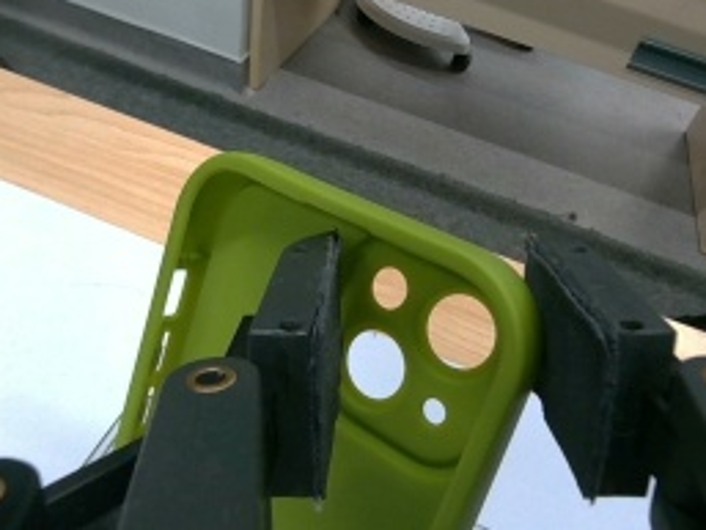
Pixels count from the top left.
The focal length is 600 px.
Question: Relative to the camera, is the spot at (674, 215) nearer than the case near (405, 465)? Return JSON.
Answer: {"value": false}

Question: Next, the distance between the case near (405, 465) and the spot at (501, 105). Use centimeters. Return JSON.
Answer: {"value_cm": 168.8}

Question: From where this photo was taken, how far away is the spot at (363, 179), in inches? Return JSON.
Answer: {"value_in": 53.4}

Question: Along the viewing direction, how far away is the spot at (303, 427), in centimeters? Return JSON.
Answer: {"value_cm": 7.7}

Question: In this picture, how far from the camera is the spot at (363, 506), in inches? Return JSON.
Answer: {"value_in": 4.7}

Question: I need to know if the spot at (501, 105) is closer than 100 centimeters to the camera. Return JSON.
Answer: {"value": false}

